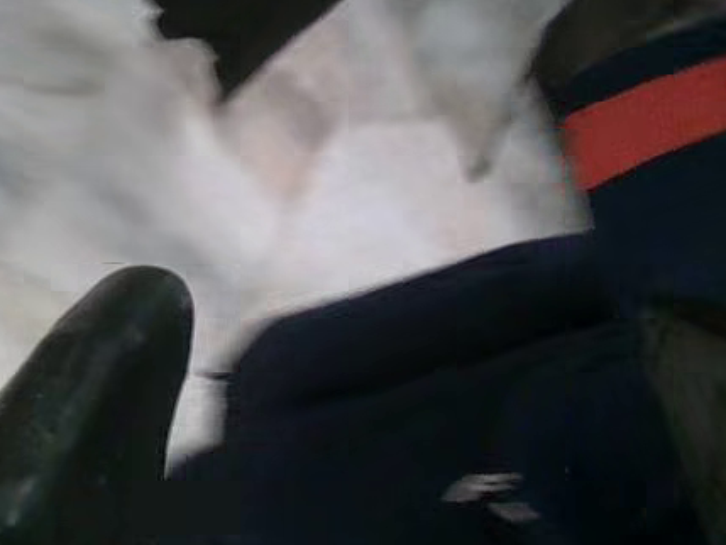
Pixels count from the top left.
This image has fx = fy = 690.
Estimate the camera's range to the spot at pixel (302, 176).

Around 105 cm.

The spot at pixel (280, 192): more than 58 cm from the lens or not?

Yes

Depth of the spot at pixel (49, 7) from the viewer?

I'd estimate 86 cm.

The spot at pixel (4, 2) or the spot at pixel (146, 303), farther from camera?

The spot at pixel (4, 2) is farther.

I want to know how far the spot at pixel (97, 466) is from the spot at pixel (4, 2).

roughly 93 cm

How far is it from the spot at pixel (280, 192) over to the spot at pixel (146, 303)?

94 cm or so.

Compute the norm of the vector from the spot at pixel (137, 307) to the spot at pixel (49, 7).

93 cm

